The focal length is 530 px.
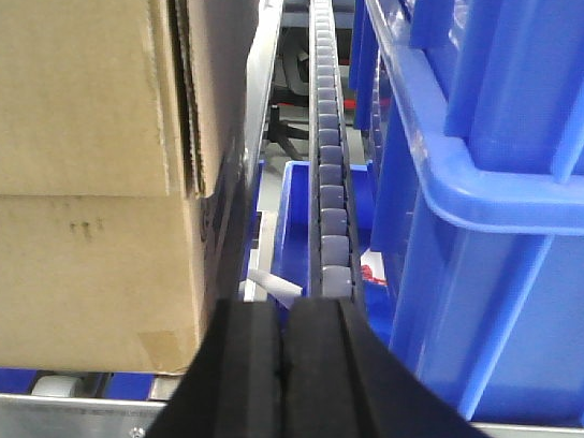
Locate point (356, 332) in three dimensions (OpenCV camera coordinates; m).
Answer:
(0.012, 0.020, 0.098)

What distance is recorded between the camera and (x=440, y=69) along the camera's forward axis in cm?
27.2

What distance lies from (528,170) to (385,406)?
0.16m

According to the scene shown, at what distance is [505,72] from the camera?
19.1 centimetres

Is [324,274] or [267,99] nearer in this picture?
[324,274]

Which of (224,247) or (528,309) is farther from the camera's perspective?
(224,247)

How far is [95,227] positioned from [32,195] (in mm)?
28

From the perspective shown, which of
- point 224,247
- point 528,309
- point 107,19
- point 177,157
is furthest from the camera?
point 224,247

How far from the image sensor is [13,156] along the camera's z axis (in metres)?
0.21

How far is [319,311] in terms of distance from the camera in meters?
0.11

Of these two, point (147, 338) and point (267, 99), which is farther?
point (267, 99)

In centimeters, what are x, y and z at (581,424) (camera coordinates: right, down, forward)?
(15.4, 10.9, 29.8)

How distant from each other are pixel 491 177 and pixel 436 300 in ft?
0.24

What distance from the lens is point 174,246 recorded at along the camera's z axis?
0.24 m

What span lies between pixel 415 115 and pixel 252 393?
7.36 inches

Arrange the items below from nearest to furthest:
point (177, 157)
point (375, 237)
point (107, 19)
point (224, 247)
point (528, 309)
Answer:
1. point (107, 19)
2. point (177, 157)
3. point (528, 309)
4. point (224, 247)
5. point (375, 237)

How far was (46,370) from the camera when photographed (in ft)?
1.01

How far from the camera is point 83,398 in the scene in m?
0.30

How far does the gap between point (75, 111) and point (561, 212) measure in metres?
0.18

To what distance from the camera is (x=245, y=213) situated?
1.371 feet

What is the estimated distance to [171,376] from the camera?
0.991ft

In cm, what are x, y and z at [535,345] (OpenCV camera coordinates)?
(11.5, 5.9, 26.2)

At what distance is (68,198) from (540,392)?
24.9 centimetres
